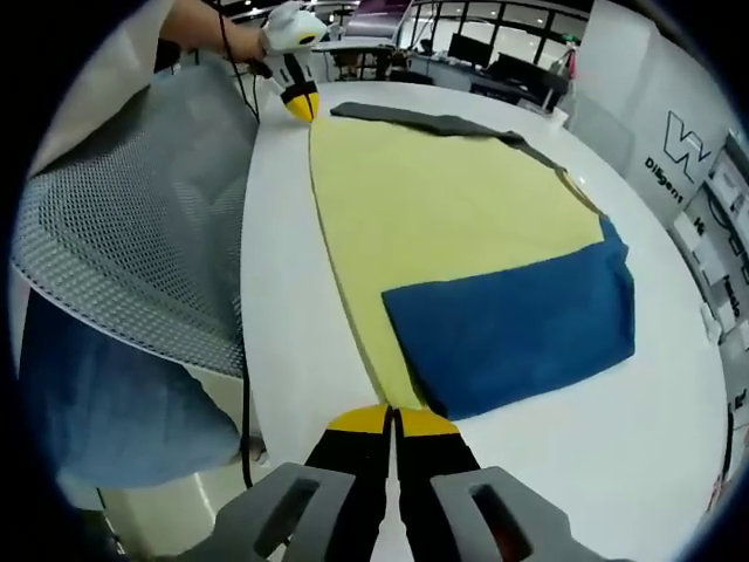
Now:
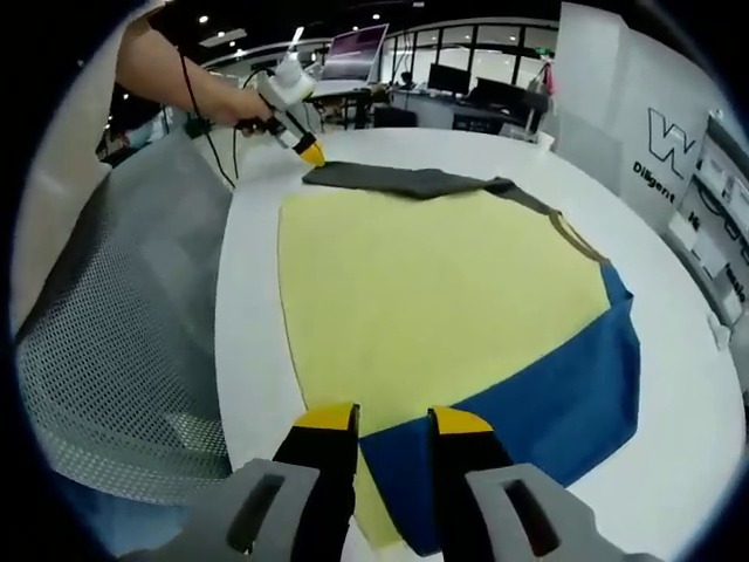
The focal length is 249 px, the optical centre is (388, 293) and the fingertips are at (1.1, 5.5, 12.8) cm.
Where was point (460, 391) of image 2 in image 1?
[466, 271]
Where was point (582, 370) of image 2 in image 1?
[577, 283]
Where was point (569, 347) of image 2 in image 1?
[565, 261]
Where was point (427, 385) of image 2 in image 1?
[438, 264]
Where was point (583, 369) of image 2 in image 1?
[578, 282]
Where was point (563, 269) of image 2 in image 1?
[563, 208]
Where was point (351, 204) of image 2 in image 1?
[376, 132]
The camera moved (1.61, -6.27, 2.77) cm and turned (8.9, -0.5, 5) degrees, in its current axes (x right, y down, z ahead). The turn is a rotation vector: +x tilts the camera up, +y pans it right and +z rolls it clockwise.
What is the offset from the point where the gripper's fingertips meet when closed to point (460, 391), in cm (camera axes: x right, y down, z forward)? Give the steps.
Match in image 1: (466, 271)
Lens distortion: too large to triangulate
Depth ≈ 15.8 cm
Right of the camera ≈ 5.0 cm
Down from the camera ≈ 6.8 cm
From the fingertips = (right, down, depth) − fingertips = (5.0, 6.8, 15.8) − (1.1, 5.5, 12.8) = (3.9, 1.3, 3.0) cm
If I closed now, would that point be between the fingertips? no
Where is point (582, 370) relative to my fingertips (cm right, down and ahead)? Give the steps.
Match in image 1: (577, 283)
Lens distortion: too large to triangulate
Depth ≈ 15.8 cm
Right of the camera ≈ 16.6 cm
Down from the camera ≈ 6.6 cm
From the fingertips = (right, down, depth) − fingertips = (16.6, 6.6, 15.8) − (1.1, 5.5, 12.8) = (15.5, 1.1, 3.0) cm
If I closed now, would that point be between the fingertips? no
